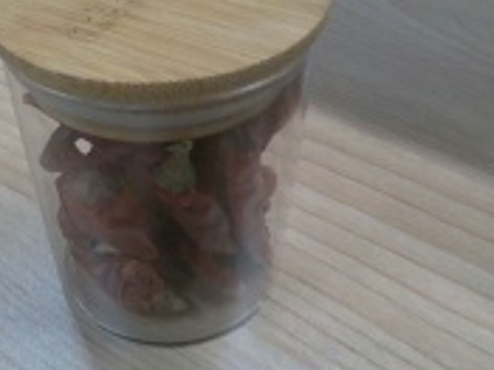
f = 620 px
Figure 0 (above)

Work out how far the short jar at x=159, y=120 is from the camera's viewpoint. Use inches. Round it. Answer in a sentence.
The camera is 4 inches from the short jar at x=159, y=120.
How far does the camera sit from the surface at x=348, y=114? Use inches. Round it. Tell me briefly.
9 inches from the camera.
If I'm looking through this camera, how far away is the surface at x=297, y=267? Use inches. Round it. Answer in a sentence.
The surface at x=297, y=267 sits about 7 inches away.
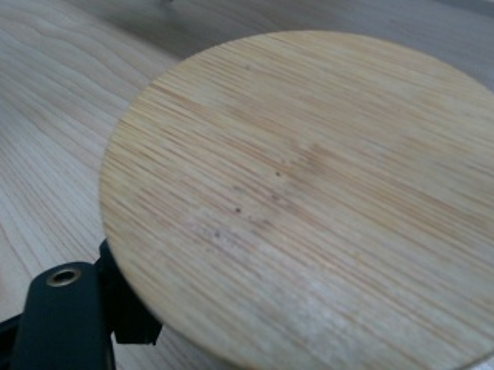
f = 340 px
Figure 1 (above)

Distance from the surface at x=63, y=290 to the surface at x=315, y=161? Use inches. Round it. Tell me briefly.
Estimated: 2 inches.
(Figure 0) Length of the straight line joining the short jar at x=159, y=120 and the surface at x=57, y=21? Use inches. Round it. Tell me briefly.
approx 1 inch
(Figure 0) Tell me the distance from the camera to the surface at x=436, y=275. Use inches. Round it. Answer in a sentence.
Its depth is about 7 inches.
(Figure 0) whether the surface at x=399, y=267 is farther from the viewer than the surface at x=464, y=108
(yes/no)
no
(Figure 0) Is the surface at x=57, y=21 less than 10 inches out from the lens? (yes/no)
yes
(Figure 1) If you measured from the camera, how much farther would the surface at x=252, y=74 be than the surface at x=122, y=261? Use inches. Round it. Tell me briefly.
Around 1 inch deeper.
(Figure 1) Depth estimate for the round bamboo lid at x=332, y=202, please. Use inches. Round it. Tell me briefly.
Close to 3 inches.
